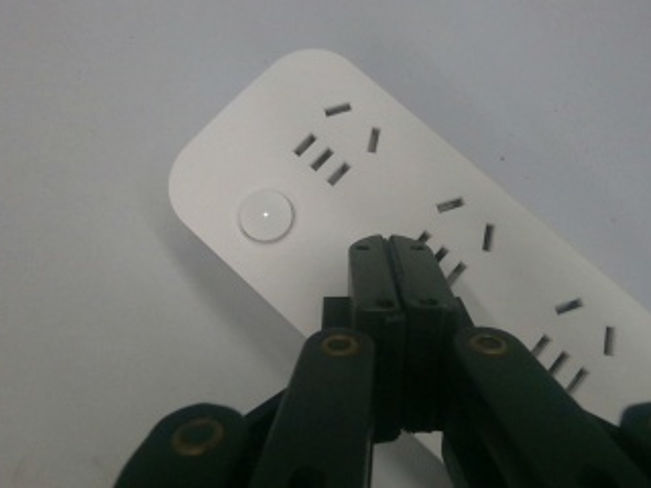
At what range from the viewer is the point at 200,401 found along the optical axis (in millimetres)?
141

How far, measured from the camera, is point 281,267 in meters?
0.117

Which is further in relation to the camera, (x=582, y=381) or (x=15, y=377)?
(x=15, y=377)

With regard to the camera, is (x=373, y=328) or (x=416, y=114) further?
(x=416, y=114)

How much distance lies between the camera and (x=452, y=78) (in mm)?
164

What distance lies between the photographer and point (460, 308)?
0.082m

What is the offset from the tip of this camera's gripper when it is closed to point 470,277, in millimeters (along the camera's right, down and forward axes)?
(27, 2, 5)

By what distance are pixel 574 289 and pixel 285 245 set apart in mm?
78

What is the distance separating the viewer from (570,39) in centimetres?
16.8

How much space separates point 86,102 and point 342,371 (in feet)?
0.484

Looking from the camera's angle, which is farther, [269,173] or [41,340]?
[41,340]

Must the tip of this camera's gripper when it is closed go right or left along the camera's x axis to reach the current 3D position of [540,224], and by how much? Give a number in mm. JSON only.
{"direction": "right", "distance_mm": 47}

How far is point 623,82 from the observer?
0.542ft

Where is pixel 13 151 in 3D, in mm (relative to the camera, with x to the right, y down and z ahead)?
(-109, -32, 156)

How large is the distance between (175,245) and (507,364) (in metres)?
0.117

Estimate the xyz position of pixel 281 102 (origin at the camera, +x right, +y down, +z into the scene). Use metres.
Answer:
(-0.012, -0.040, 0.126)

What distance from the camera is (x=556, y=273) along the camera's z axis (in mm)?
117

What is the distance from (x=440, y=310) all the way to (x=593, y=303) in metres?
0.068

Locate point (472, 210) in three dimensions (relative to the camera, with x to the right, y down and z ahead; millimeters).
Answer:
(41, -9, 120)

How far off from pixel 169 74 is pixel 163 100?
0.011 meters

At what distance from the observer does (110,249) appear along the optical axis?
0.150 meters

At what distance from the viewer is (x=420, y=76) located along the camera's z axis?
0.164 meters

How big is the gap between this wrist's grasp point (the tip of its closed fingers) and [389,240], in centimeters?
1.0

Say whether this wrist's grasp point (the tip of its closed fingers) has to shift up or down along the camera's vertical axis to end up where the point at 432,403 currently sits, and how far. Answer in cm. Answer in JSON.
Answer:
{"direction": "down", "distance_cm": 2.1}

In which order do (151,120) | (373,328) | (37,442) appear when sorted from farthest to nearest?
(151,120) → (37,442) → (373,328)

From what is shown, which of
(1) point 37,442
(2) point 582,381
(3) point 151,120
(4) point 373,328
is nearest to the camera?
(4) point 373,328

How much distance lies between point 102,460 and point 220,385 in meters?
0.042
